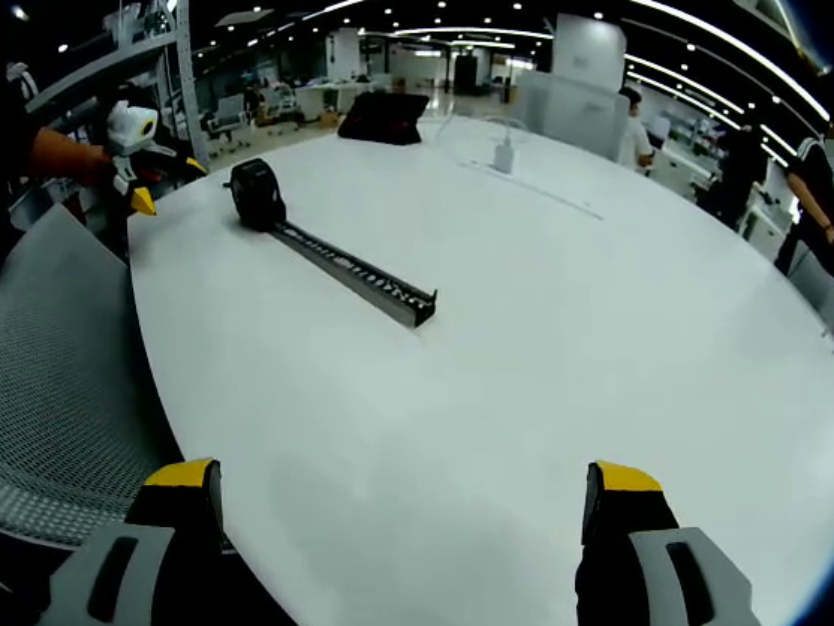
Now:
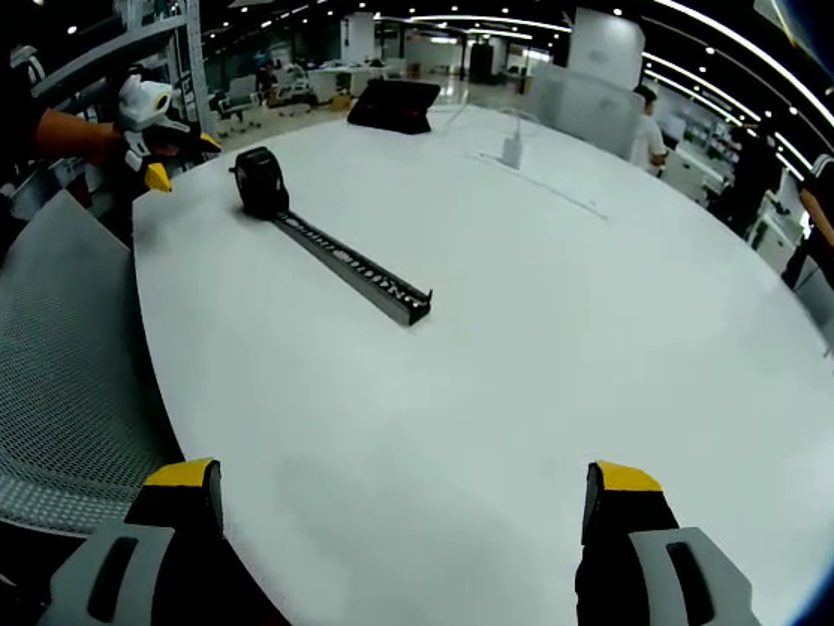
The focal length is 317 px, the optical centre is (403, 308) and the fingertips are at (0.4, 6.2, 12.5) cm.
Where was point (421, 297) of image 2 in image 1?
[426, 298]
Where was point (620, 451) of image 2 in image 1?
[623, 453]
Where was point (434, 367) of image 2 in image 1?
[443, 367]
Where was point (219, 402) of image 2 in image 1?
[222, 408]
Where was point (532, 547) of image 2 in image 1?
[539, 544]
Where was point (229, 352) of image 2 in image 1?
[232, 359]
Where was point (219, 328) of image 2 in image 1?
[220, 336]
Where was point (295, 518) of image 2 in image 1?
[296, 522]
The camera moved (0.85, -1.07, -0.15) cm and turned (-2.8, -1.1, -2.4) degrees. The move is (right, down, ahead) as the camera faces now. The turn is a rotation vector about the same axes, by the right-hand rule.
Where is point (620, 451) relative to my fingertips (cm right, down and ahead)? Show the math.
In image 1: (623, 453)
Lens distortion: too large to triangulate
Estimated depth ≈ 17.0 cm
Right of the camera ≈ 15.4 cm
Down from the camera ≈ 10.1 cm
From the fingertips = (right, down, depth) - fingertips = (15.4, 10.1, 17.0) - (0.4, 6.2, 12.5) = (15.0, 3.9, 4.5) cm
Between the fingers? no
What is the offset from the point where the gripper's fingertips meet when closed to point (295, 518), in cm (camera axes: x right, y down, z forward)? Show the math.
In image 1: (296, 522)
Lens distortion: too large to triangulate
Estimated depth ≈ 14.5 cm
Right of the camera ≈ -6.2 cm
Down from the camera ≈ 12.0 cm
From the fingertips = (right, down, depth) - fingertips = (-6.2, 12.0, 14.5) - (0.4, 6.2, 12.5) = (-6.6, 5.8, 2.0) cm
Between the fingers? no
